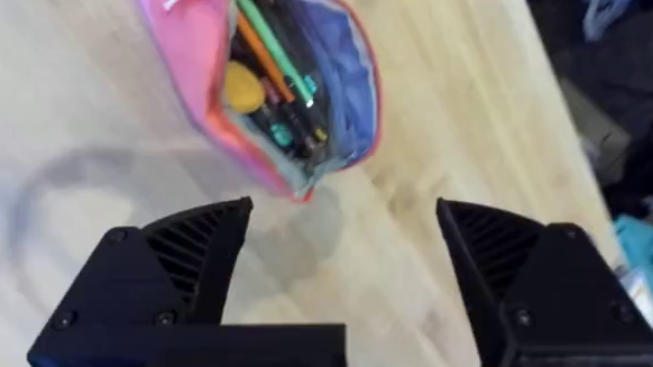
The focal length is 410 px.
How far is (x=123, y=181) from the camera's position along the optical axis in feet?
1.05

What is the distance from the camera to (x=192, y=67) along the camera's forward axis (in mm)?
279

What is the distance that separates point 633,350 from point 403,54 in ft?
1.22

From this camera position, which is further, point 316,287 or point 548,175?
point 548,175

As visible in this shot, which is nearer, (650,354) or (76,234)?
(650,354)

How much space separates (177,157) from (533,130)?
44.1 centimetres

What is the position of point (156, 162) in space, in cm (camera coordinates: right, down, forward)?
(-13.4, -1.7, 33.0)

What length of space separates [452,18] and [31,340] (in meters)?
0.48

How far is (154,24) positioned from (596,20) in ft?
6.50

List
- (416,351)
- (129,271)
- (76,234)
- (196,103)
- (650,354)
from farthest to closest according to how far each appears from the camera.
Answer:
(416,351)
(76,234)
(196,103)
(129,271)
(650,354)

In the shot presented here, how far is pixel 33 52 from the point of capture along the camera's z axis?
0.29 metres

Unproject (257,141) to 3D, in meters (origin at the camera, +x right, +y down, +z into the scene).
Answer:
(-0.051, -0.031, 0.306)

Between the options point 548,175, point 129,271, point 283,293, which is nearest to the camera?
point 129,271

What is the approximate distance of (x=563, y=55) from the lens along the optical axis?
1815 mm

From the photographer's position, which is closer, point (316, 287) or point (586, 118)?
point (316, 287)

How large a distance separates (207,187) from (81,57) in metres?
0.13

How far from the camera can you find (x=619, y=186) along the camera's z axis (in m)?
2.02

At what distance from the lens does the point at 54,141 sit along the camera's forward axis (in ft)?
0.98

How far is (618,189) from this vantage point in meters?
2.03

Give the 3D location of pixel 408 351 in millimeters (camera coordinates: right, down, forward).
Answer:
(94, 191, 467)

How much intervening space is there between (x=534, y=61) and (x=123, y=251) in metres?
0.54

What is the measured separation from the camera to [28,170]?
0.963 feet

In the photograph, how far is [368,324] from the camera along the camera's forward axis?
0.44 m
